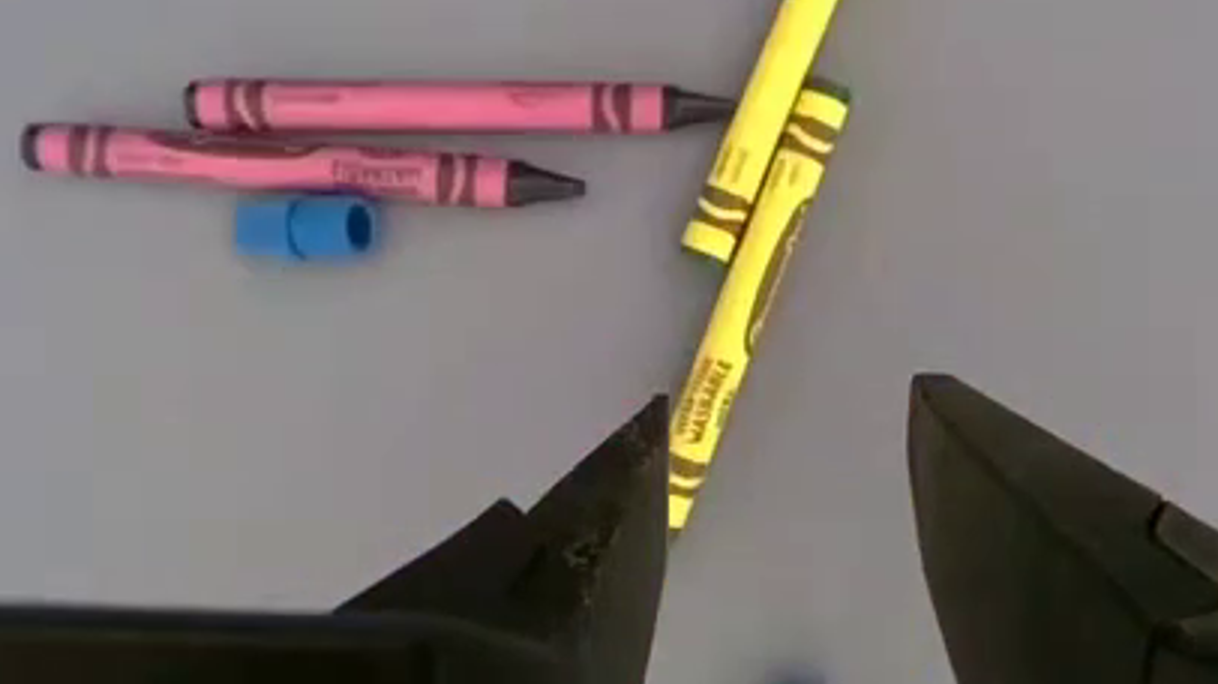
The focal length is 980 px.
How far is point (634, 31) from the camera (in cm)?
16.7
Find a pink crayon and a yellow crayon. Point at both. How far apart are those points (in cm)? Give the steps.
Pink crayon: at (424, 178), depth ≈ 16.1 cm
Yellow crayon: at (805, 13), depth ≈ 16.1 cm
Gap in the image plane ≈ 6.9 cm
Depth gap = 16.1 - 16.1 = 0.0 cm
Total distance = sqrt(gap in the image plane^2 + depth gap^2) = sqrt(6.9^2 + 0.0^2) = 6.9 cm
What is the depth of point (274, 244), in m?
0.159
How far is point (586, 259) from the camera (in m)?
0.167
